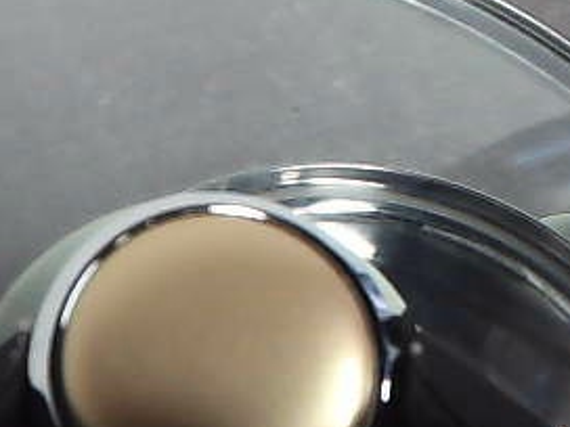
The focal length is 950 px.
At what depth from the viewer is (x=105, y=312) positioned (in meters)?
0.108

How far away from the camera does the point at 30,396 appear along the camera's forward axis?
0.111 m

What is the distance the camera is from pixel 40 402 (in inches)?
4.38

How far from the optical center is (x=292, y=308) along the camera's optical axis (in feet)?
0.360

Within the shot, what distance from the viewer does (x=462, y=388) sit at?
0.356ft

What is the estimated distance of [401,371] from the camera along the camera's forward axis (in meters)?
0.116

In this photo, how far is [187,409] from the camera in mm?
104

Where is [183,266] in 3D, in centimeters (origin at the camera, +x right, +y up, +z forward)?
(-1.2, -0.6, 11.1)

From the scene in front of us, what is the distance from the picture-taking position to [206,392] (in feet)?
0.343

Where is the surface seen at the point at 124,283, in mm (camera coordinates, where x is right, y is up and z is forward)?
(-18, -8, 109)

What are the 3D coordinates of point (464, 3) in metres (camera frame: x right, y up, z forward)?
(0.038, 0.045, 0.205)

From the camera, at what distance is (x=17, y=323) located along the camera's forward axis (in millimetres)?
146
